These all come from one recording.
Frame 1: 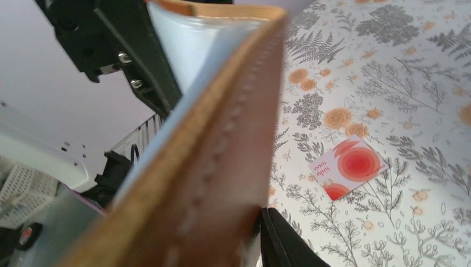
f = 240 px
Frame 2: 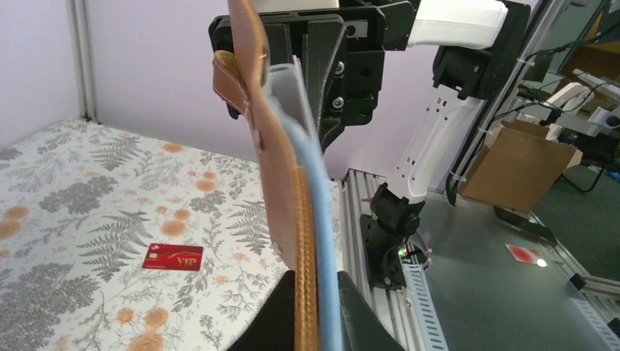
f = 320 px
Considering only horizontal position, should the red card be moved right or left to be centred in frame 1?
left

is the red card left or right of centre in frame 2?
left

